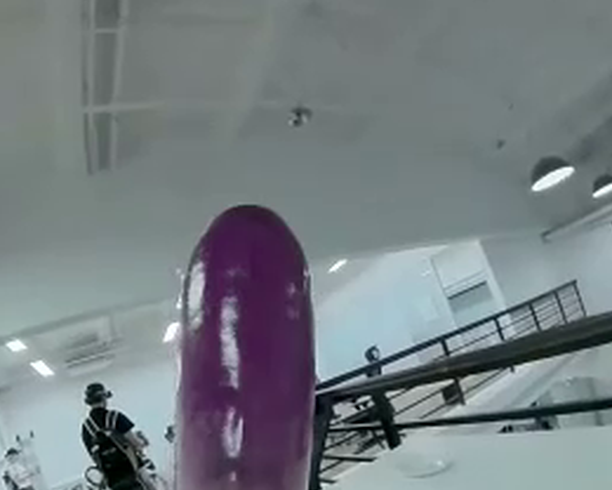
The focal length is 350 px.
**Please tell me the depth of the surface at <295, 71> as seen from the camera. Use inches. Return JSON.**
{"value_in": 124.4}

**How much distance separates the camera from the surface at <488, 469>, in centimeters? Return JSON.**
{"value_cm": 72.3}

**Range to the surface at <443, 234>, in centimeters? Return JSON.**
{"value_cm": 487.7}

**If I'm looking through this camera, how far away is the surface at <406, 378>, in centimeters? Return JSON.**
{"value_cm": 138.2}

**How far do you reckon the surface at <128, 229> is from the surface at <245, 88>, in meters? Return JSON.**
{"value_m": 1.515}

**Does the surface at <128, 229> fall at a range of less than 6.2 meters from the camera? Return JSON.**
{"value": true}

